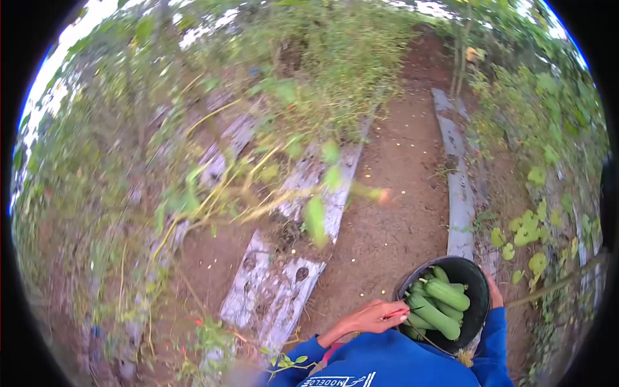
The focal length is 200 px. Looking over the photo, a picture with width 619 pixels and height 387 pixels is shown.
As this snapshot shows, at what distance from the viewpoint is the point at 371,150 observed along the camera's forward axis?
1.942 meters

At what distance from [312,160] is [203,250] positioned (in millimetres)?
1353

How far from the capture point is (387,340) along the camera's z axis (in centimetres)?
36.6

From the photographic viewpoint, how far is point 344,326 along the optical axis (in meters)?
0.359

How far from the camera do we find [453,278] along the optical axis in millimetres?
543

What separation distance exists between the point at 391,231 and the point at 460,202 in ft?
2.374

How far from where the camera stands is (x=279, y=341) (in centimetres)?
105.1

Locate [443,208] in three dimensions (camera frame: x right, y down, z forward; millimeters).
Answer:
(1177, 54, 1522)

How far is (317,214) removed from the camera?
1.540 m

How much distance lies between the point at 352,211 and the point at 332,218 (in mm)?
223

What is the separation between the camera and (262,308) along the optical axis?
117.9cm

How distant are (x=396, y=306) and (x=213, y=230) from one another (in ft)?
5.424

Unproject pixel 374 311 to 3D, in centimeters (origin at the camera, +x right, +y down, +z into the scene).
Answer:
(13.2, 23.5, 36.6)

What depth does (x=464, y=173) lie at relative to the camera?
162.5cm

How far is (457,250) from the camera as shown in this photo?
1214 millimetres

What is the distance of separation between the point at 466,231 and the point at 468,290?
3.709ft

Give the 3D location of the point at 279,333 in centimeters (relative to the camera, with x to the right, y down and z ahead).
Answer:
(-22.7, 86.8, 109.0)
